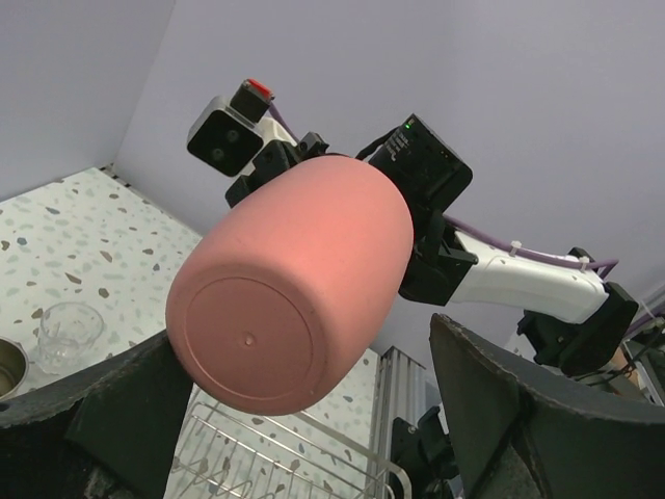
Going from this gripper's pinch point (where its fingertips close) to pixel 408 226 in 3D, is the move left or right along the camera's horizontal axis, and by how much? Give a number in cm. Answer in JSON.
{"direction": "right", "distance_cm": 3.6}

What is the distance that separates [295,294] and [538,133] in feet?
2.31

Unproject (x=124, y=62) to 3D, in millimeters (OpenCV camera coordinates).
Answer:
(-366, -322, 681)

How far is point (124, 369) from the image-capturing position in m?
0.09

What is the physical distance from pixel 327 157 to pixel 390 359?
31.86 inches

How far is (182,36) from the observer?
28.63 inches

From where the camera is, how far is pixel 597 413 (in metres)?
0.06

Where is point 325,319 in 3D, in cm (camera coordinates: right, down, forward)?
(-0.3, 1.7, 10.1)

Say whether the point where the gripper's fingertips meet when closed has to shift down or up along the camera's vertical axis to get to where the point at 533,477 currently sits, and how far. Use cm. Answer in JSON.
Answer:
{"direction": "down", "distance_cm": 1.7}

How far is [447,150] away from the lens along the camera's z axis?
303 millimetres

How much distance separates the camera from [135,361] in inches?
3.87

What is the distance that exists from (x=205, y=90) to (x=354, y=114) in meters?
0.29

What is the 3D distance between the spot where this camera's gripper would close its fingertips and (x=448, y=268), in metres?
0.23

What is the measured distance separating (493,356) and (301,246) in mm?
55

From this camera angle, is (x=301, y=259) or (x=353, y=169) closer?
(x=301, y=259)

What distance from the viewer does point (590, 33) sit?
0.60 metres

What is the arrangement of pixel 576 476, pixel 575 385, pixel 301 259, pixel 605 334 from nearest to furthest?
pixel 576 476 → pixel 575 385 → pixel 301 259 → pixel 605 334

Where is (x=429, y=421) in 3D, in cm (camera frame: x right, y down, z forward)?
(14.3, 26.6, 63.6)

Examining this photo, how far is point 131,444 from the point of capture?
0.310 ft

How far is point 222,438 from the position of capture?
548 millimetres

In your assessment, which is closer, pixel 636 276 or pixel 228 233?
pixel 228 233

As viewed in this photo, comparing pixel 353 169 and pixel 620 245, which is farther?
pixel 620 245

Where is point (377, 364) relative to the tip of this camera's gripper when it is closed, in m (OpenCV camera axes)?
(0.091, 0.217, 0.729)

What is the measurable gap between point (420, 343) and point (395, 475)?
1.106ft

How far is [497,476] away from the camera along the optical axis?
0.09 m

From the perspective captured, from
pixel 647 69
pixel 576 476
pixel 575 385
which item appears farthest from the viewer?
pixel 647 69

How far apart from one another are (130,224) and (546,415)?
0.80 metres
